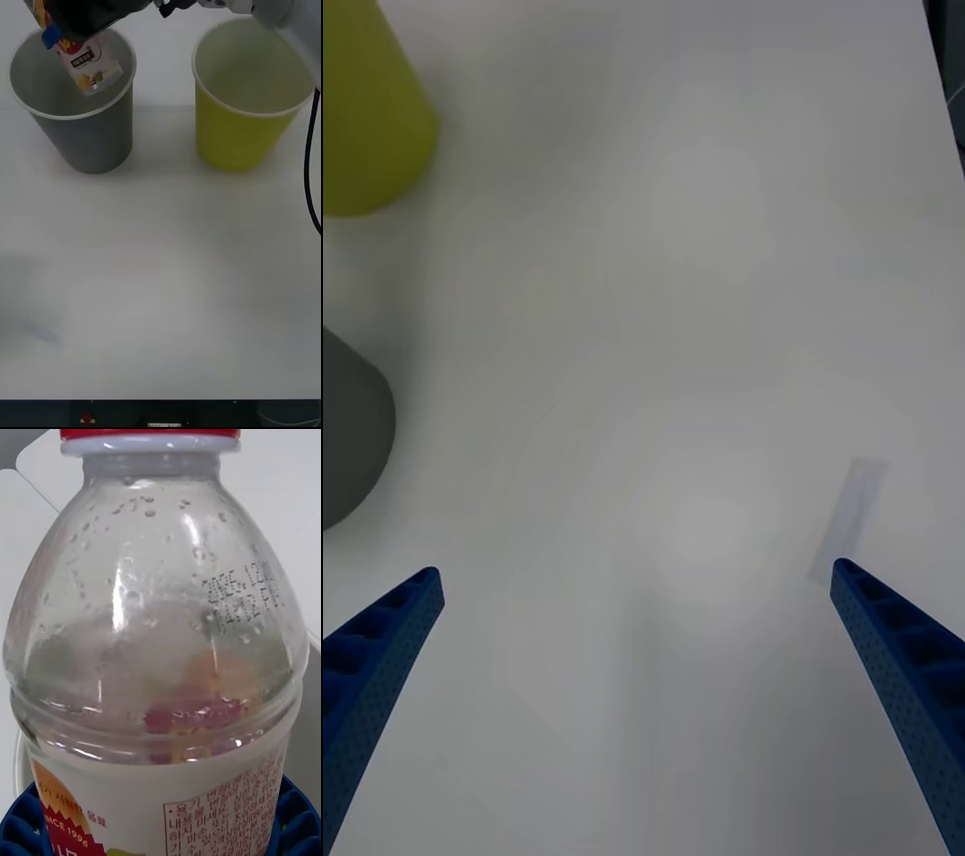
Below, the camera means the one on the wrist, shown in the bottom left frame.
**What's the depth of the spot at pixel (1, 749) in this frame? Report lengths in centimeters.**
Roughly 45.2 cm from the viewpoint.

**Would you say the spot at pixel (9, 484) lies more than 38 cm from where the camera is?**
yes

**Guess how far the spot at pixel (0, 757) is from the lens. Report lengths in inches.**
Estimated at 17.6 in.

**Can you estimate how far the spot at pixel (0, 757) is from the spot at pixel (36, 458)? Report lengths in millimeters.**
Just about 507 mm.

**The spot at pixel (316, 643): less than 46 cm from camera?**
yes

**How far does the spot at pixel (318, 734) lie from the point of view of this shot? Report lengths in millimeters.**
I'd estimate 240 mm.

